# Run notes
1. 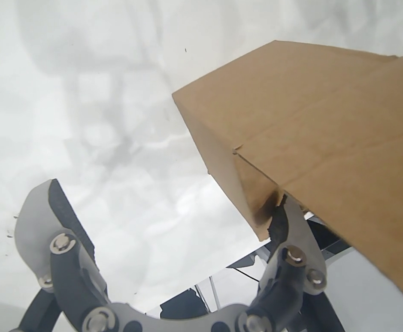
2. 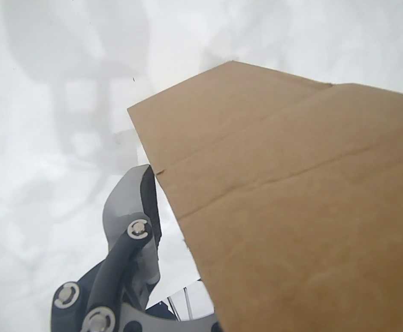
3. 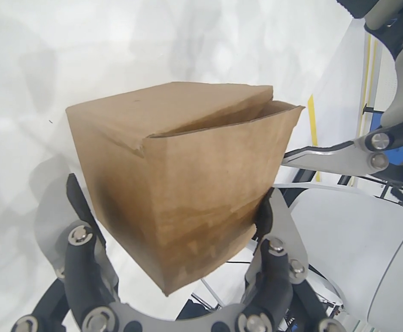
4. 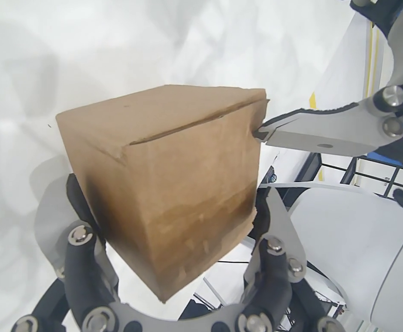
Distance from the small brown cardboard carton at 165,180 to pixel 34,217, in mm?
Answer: Around 97 millimetres
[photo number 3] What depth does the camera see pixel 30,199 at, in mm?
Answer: Around 103 millimetres
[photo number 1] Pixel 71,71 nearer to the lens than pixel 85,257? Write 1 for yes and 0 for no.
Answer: 0
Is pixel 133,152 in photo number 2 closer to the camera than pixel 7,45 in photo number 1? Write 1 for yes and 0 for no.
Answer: 0
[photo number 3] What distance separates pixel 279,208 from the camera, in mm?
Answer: Around 108 millimetres
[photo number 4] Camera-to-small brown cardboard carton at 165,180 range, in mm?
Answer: Around 69 millimetres
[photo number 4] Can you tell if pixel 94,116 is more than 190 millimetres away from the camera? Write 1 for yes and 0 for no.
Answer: 0
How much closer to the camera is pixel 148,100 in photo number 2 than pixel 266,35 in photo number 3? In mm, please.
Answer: 97 millimetres
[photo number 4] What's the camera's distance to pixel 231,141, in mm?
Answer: Around 87 millimetres
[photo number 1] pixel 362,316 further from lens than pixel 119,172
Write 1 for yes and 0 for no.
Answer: 1
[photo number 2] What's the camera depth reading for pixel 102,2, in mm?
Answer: Around 102 millimetres
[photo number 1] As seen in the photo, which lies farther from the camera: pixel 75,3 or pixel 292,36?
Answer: Pixel 292,36
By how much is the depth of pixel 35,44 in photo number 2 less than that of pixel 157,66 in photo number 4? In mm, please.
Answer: 47 millimetres
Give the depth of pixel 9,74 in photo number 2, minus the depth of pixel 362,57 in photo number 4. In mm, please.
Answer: -2543 millimetres
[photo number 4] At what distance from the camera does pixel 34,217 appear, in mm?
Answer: Around 107 millimetres
